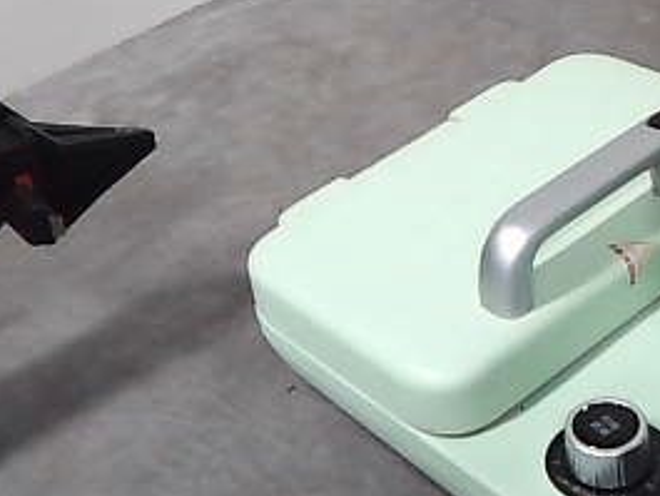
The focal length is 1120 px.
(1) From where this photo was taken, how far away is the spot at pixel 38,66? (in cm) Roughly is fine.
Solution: about 169 centimetres
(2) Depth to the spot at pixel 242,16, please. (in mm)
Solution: about 1011 millimetres
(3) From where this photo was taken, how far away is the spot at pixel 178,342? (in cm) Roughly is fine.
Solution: about 66 centimetres
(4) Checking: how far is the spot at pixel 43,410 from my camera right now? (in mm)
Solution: about 639 millimetres
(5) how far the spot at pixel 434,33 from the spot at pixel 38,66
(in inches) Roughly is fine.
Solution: about 37 inches
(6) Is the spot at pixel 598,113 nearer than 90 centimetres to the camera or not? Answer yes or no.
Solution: yes
